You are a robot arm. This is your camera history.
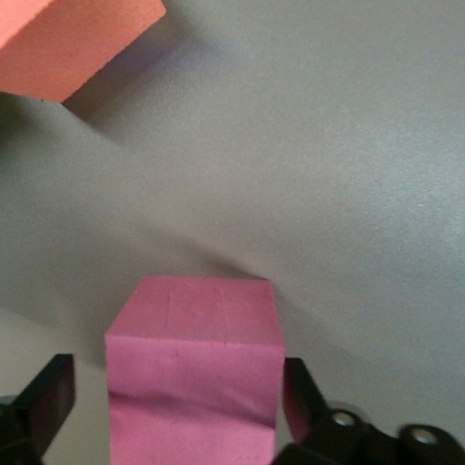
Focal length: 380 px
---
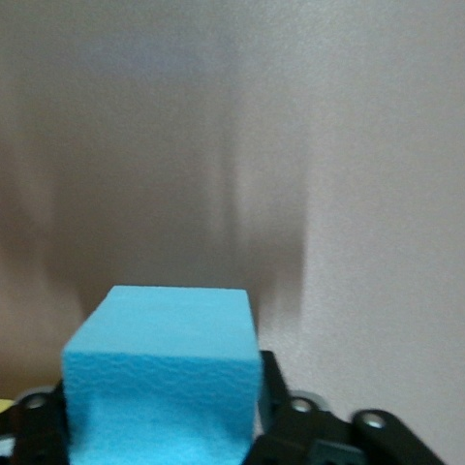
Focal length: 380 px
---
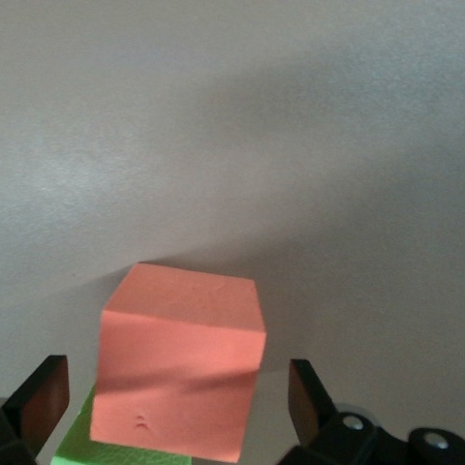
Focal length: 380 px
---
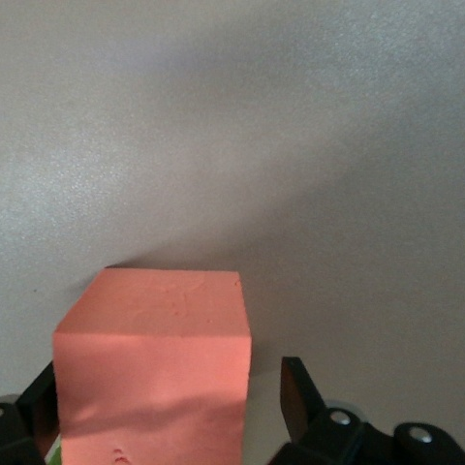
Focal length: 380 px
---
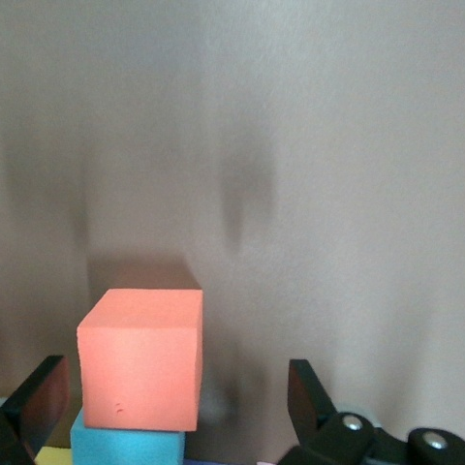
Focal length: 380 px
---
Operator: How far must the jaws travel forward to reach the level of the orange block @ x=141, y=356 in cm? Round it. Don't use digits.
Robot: two centimetres
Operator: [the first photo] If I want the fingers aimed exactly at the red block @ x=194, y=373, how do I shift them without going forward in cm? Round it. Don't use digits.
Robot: right: one centimetre, then up: two centimetres
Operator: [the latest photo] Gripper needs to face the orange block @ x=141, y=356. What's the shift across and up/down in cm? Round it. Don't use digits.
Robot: left: two centimetres, then up: zero centimetres
